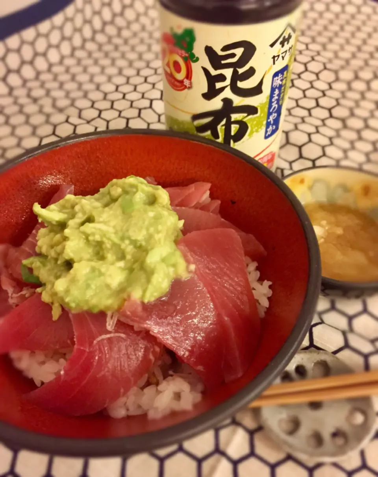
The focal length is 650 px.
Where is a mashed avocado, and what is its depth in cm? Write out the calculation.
Pixel: (107, 247)
Edges: (34, 274), (181, 221)
Size in the image = sqrt((181 - 34)^2 + (274 - 221)^2) = 156 px
Physical size ≈ 7.0 cm
Depth = focal length * physical size / size in the image = 650 * 7.0 / 156 = 29.2 cm
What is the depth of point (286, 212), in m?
0.312
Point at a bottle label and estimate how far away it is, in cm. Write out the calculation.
Pixel: (228, 80)
Edges: (160, 12), (281, 132)
Size in the image = sqrt((281 - 160)^2 + (132 - 12)^2) = 170 px
Physical size ≈ 8.4 cm
Depth = focal length * physical size / size in the image = 650 * 8.4 / 170 = 32.1 cm
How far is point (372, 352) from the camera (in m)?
0.319
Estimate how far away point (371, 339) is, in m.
0.325
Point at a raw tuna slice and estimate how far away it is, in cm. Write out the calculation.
Pixel: (226, 293)
Edges: (210, 230), (247, 368)
Size in the image = sqrt((247 - 210)^2 + (368 - 230)^2) = 143 px
Physical size ≈ 6.7 cm
Depth = focal length * physical size / size in the image = 650 * 6.7 / 143 = 30.5 cm
